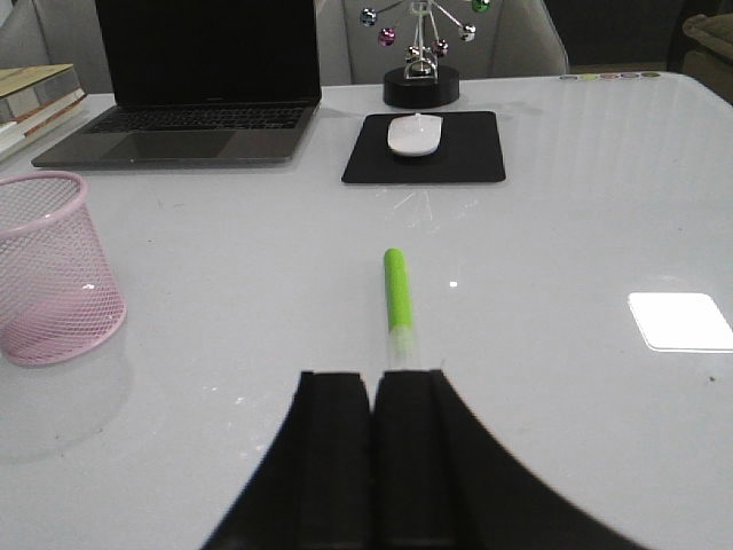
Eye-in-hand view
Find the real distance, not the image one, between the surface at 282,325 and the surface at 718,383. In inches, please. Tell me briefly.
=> My estimate is 10 in.
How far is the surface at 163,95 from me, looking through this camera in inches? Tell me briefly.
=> I'd estimate 32 in.
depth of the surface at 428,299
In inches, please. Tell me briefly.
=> About 16 in from the camera.
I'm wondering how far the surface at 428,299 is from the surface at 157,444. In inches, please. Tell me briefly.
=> Around 8 in.
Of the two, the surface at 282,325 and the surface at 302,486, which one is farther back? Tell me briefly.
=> the surface at 282,325
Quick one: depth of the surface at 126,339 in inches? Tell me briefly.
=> Roughly 15 in.
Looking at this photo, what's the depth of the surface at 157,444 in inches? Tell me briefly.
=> Depth: 12 in.
